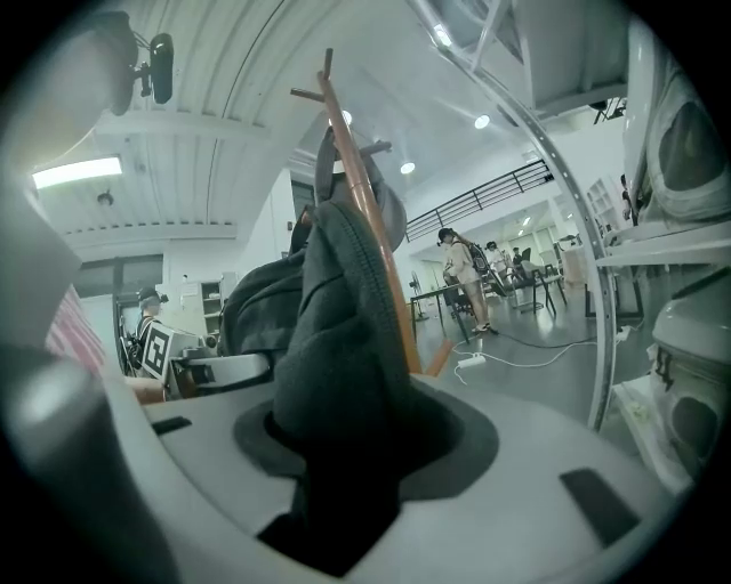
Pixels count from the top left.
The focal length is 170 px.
Looking at this photo, what's the depth of the spot at (363, 132)? (Unit: meters) Format: JSON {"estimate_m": 3.40}
Which one is deeper in the image, the spot at (260, 244) or the spot at (471, 219)? Format: JSON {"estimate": "spot at (471, 219)"}
Need to know how much deeper the spot at (426, 178) is than the spot at (295, 145). (Unit: meters) Format: JSON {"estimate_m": 4.15}
Depth reading at the spot at (498, 318)? (Unit: meters) Format: JSON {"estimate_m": 2.28}
In this picture, how far from the camera is the spot at (230, 274)? (Unit: meters) Format: JSON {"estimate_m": 2.06}
